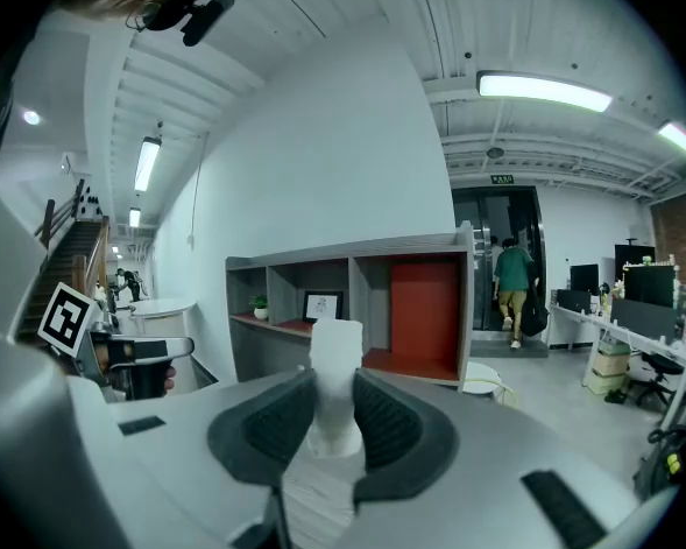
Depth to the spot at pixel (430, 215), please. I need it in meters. ~0.463 m
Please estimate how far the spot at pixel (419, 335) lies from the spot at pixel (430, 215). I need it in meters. ~0.335 m
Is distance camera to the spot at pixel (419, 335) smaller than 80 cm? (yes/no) yes
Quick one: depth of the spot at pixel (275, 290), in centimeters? ~59.1 cm
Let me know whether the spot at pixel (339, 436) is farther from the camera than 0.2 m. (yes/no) no
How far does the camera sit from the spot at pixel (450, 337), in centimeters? ~39.5 cm
